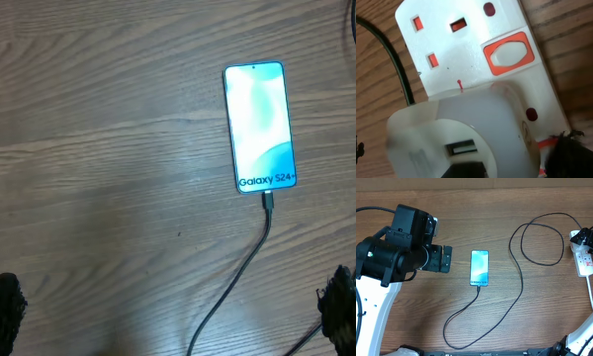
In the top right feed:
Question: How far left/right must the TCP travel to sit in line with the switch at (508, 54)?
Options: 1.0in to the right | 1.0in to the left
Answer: 1.0in to the right

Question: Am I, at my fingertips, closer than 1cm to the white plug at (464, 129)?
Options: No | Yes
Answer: No

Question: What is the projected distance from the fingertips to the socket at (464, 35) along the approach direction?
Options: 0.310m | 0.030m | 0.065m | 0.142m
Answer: 0.030m

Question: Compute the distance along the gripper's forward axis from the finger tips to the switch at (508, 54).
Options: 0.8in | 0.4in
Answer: 0.8in

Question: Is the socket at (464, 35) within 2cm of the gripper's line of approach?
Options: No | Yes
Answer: No

